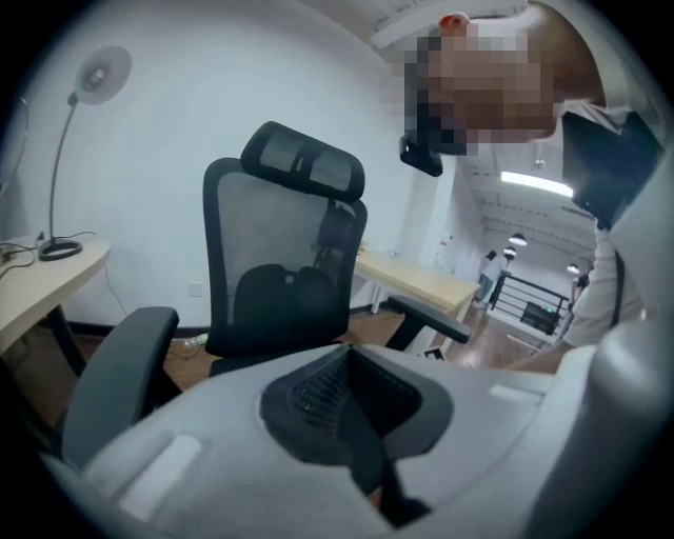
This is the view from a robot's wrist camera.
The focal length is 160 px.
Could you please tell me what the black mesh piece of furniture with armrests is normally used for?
It is normally used for sitting on, such as when working at a desk.
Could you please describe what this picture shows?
A fisheye view of a white-walled office shows a black mesh chair between light wooden desks, a person with a blurred face leaning in at the upper right, and part of a pale gripper in the foreground.
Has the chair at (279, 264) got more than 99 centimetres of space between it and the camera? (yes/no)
No
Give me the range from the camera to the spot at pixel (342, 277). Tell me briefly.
51.4 centimetres, roughly.
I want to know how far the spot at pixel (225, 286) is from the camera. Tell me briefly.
Around 33.2 centimetres.
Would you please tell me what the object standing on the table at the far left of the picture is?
A desk lamp.
